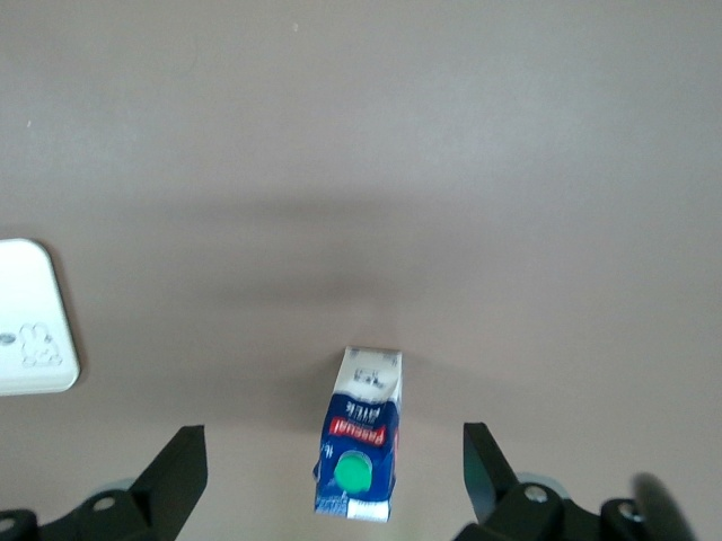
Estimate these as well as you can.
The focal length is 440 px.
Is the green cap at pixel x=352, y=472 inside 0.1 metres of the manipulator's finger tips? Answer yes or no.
No
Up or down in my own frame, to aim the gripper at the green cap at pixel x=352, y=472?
Down
